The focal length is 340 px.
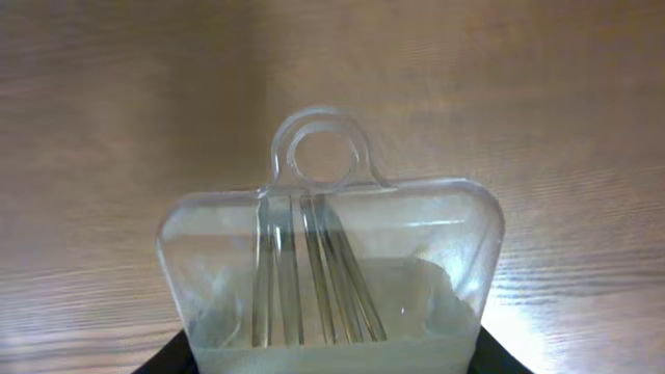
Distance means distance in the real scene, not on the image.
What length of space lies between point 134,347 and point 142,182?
0.112 meters

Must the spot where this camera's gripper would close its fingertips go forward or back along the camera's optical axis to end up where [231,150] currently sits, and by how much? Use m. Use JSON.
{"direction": "forward", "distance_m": 0.104}

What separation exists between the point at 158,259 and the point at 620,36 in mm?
305

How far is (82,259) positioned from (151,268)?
43mm

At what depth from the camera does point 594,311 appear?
22.3 centimetres

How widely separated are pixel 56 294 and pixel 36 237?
39 mm

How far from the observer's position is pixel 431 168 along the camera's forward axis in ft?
0.666

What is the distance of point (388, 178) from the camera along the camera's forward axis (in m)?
0.203

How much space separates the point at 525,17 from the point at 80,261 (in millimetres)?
303

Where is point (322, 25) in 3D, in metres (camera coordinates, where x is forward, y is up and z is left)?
(0.187, 0.089, 0.004)

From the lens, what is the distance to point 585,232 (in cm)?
21.3

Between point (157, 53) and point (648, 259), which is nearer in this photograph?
point (157, 53)

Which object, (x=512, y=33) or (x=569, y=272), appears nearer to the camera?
(x=512, y=33)

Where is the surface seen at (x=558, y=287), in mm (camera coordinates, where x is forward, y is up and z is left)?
(219, -67, -150)

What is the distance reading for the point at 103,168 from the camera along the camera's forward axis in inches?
7.84

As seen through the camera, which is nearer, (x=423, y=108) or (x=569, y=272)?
(x=423, y=108)

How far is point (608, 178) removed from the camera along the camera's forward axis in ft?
0.678

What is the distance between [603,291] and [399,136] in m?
0.172

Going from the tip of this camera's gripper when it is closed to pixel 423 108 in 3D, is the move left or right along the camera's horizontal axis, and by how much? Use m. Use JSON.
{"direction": "right", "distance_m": 0.055}

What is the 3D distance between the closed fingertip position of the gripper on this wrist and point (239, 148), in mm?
130

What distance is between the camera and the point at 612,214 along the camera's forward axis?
8.31 inches

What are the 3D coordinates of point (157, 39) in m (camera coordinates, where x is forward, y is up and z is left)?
(0.187, 0.082, 0.096)

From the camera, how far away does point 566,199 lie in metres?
0.209

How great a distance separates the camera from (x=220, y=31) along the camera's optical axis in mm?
187

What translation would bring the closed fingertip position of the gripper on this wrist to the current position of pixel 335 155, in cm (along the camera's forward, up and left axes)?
(10.3, 5.3, -0.4)
